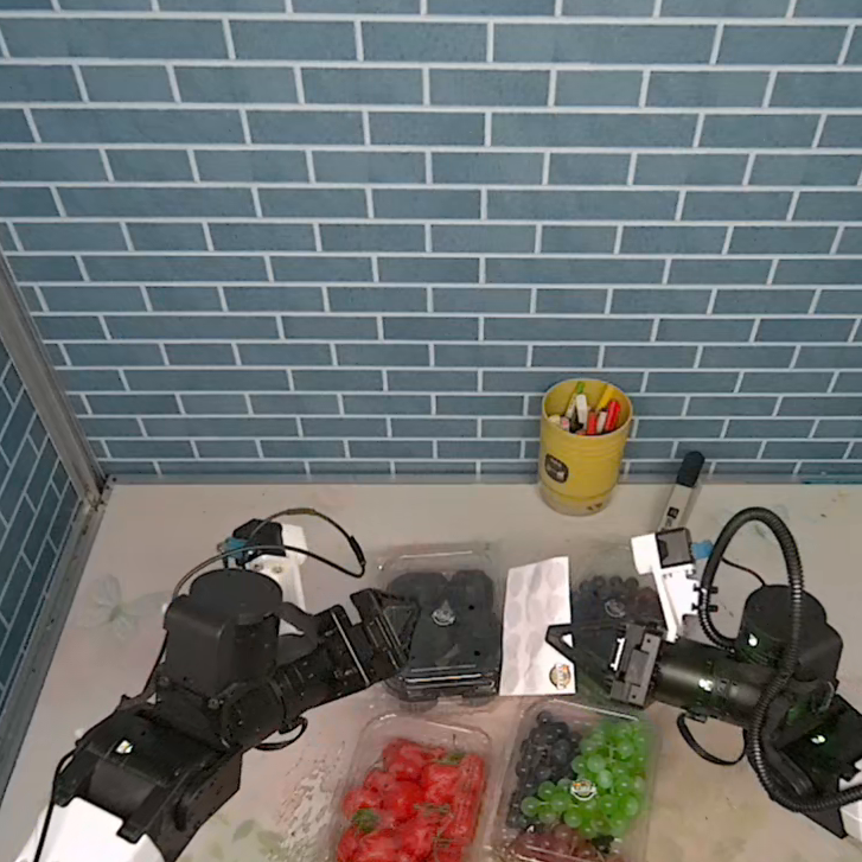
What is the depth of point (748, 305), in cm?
106.3
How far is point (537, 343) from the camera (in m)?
1.100
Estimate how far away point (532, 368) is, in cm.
112.8
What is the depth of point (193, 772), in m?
0.506
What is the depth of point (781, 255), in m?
1.009
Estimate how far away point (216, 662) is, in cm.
51.9
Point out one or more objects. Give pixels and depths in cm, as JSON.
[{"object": "clear box of red berries", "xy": [408, 804], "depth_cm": 87.0}, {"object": "clear box of mixed grapes", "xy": [580, 785], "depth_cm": 85.1}, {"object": "yellow pen cup", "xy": [587, 432], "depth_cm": 109.4}]
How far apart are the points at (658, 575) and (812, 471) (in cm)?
67.4
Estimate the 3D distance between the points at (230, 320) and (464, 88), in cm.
39.6
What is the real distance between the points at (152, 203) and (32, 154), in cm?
12.3
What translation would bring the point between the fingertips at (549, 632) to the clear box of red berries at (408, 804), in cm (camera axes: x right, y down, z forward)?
-13.1, 18.1, 11.4
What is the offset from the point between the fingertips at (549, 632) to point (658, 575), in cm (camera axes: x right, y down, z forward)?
8.5, -5.0, -4.7
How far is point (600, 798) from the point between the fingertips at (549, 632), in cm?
20.3
